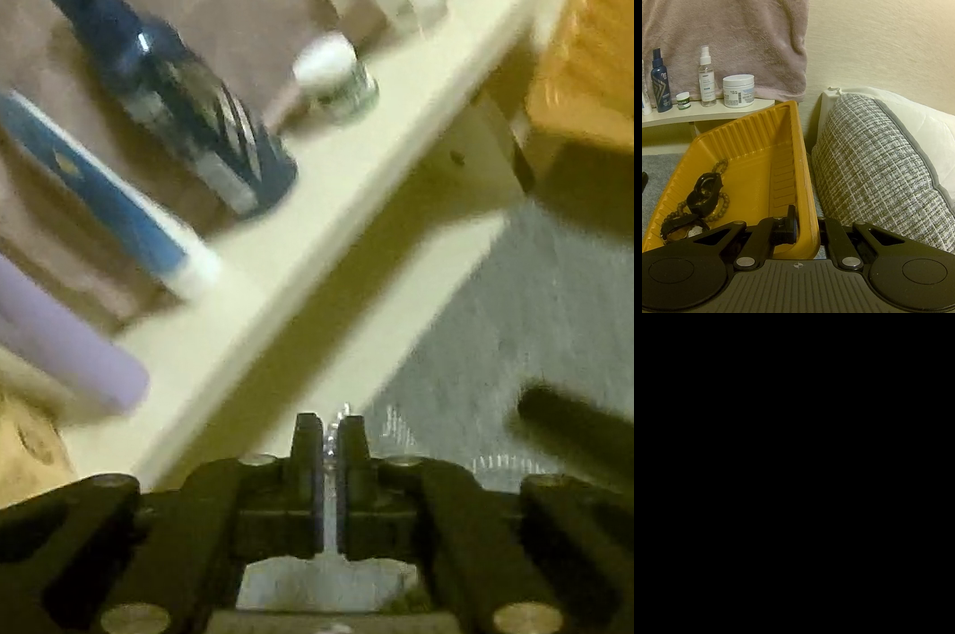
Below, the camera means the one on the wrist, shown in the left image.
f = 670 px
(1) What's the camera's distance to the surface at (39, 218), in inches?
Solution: 11.5 inches
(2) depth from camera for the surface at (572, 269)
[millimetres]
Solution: 308 millimetres
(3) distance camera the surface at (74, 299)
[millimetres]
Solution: 316 millimetres
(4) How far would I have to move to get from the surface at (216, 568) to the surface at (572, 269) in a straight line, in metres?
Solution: 0.274 metres
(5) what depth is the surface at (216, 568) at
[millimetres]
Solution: 75 millimetres
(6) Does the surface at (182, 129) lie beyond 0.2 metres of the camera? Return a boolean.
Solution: true
